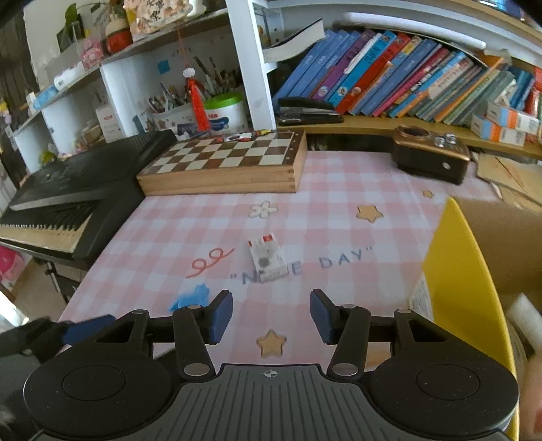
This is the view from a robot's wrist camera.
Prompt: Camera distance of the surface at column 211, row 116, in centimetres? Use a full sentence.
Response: In this image, the depth of the surface at column 211, row 116 is roughly 50 centimetres.

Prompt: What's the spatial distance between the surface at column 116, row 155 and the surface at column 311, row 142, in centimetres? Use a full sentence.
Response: The real-world distance between the surface at column 116, row 155 and the surface at column 311, row 142 is approximately 45 centimetres.

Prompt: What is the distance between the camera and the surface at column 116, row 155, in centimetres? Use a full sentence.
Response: From the viewpoint of this photo, the surface at column 116, row 155 is 49 centimetres away.

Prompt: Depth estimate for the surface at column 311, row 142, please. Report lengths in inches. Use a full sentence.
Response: The z-distance from the camera to the surface at column 311, row 142 is 19 inches.

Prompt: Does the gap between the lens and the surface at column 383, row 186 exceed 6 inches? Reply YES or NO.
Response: YES.

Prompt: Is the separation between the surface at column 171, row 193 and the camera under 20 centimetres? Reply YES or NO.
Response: NO.

